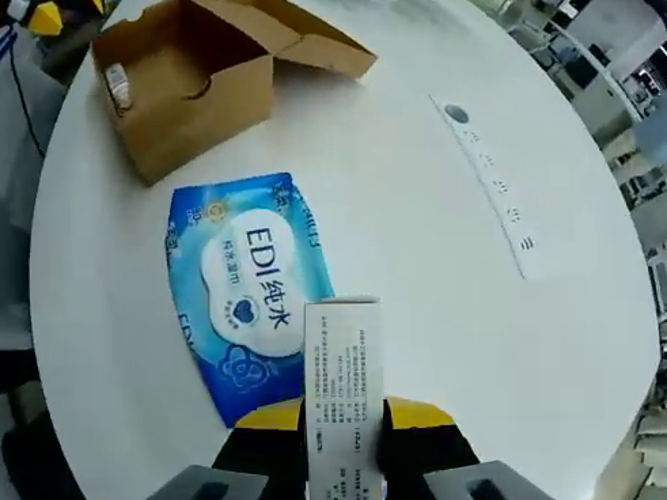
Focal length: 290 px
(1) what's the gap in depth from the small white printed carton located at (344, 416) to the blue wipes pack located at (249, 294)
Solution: 10.4 cm.
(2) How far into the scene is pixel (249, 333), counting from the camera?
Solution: I'd say 18.1 cm.
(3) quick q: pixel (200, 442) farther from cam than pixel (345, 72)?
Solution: nope
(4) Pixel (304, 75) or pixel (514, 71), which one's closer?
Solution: pixel (304, 75)
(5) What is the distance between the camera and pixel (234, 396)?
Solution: 16.3 cm from the camera.
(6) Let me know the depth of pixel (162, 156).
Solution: I'd say 22.3 cm.
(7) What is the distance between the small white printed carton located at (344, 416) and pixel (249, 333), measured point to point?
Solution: The distance is about 11.3 cm.
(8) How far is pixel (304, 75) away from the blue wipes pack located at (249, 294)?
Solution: That's roughly 29.9 cm.
